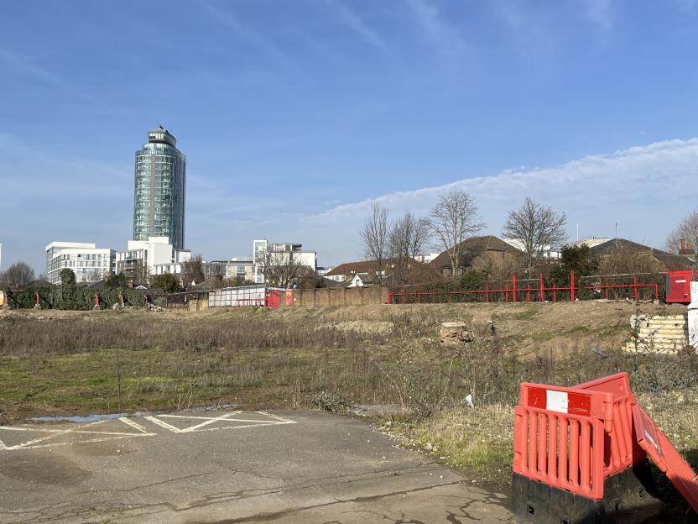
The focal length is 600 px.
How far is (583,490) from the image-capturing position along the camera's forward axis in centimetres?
476

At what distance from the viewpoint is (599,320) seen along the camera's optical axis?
23.7 metres

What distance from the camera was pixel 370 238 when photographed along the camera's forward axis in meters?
72.8

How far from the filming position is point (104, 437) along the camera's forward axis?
8.13 metres

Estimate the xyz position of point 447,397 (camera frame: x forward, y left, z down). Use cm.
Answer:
(1046, -173, 237)

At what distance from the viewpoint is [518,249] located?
7444 centimetres

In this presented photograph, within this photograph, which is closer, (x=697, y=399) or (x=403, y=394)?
(x=697, y=399)

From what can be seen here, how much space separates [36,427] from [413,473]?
5.96m

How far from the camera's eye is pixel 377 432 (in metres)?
8.58

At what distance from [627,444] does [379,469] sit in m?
2.68

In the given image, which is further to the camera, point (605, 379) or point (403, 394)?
point (403, 394)

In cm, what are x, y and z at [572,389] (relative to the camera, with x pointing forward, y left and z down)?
(502, -188, 107)

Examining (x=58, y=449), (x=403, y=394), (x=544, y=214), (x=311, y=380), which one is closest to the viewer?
(x=58, y=449)

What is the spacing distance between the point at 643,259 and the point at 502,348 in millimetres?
16153

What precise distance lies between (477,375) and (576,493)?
332 inches

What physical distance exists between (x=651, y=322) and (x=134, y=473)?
1685 cm

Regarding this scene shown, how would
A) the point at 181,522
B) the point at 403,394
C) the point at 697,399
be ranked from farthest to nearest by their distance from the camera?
the point at 403,394 → the point at 697,399 → the point at 181,522

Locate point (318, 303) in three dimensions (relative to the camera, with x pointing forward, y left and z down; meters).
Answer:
(50.34, 2.58, 3.50)

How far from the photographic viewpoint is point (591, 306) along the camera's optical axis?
25.9 meters

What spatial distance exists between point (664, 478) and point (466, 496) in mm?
2100

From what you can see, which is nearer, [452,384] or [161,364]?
[452,384]

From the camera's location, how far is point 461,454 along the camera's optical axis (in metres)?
6.98

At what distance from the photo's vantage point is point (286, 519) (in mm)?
5152
